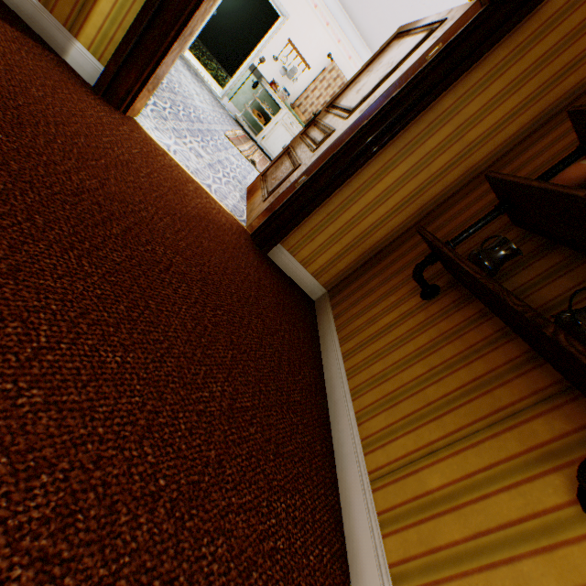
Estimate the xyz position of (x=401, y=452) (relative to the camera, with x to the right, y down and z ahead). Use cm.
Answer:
(47, 70, 128)

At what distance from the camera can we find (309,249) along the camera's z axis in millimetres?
2637

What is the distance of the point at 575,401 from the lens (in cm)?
98

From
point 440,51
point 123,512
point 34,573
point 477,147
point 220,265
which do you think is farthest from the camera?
point 477,147

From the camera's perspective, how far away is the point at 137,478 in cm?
77

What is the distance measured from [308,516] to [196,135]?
3671mm

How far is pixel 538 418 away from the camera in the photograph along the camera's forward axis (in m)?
1.02

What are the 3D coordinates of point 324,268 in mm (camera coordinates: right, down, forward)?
(294, -226, 2729)

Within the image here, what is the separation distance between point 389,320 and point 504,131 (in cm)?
170

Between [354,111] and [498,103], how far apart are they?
102 cm

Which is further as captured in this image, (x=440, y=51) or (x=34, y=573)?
(x=440, y=51)

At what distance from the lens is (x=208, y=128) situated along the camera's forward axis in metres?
4.10

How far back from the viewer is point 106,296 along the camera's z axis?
1.05 m

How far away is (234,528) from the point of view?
0.88m

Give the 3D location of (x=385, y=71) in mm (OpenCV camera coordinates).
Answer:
(754, -1813, 2402)

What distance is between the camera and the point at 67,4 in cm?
185

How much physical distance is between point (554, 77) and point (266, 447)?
2983 millimetres

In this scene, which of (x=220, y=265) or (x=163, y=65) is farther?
(x=163, y=65)

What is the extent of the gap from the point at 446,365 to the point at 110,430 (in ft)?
4.51

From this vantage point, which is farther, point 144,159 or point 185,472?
point 144,159

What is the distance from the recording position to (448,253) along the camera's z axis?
1359mm

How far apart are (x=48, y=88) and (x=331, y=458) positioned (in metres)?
2.49

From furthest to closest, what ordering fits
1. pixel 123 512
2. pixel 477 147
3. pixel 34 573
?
pixel 477 147, pixel 123 512, pixel 34 573
